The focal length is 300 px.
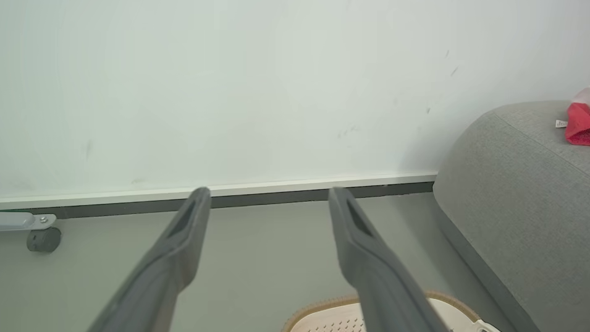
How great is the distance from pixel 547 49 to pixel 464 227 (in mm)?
452

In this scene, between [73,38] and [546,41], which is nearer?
[73,38]

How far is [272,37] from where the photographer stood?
1.848 feet

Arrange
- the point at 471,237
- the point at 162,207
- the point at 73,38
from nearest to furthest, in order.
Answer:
the point at 73,38 < the point at 471,237 < the point at 162,207

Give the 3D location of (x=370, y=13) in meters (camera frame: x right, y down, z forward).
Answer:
(0.137, -0.278, 0.579)

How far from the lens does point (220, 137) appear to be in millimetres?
649

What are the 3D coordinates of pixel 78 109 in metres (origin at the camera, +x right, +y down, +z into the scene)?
(-0.416, -0.111, 0.546)

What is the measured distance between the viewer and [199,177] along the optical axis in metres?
0.70

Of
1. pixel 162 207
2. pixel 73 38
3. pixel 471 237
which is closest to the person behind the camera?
pixel 73 38

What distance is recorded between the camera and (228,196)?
0.75 metres

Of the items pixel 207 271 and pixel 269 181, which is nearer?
pixel 207 271

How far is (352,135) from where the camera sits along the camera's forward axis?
0.72 meters

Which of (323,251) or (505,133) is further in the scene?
(323,251)

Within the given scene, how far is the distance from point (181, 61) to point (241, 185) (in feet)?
1.02

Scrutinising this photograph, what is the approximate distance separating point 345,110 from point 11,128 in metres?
0.68

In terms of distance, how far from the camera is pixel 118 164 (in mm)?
628

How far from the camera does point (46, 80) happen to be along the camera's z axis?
50.5 cm

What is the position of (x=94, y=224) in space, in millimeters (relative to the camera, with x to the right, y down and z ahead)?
(-475, 139, 662)

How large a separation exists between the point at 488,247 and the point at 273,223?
44.1 centimetres

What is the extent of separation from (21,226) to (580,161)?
98.8 cm

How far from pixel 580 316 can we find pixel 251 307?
1.632ft

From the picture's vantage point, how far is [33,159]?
57.3 centimetres

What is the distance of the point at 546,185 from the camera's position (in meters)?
0.47
